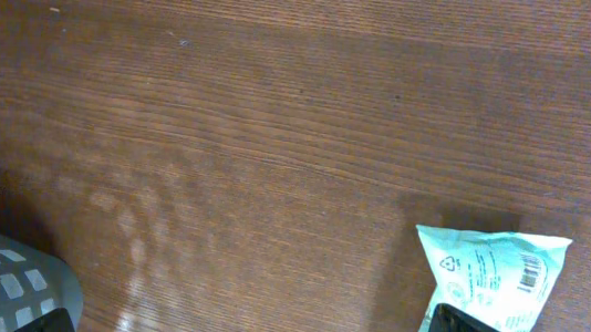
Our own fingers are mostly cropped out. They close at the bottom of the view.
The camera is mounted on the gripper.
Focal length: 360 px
| the packet left-right offset from the jaws | Right 14.0 centimetres. |
| the barcode strip near column 532, row 263 left/right from fingers | Right 16.4 centimetres. |
| camera range to the barcode strip near column 532, row 263 | 20.9 centimetres. |
| the packet forward distance from tips along the gripper's axis | 9.7 centimetres. |
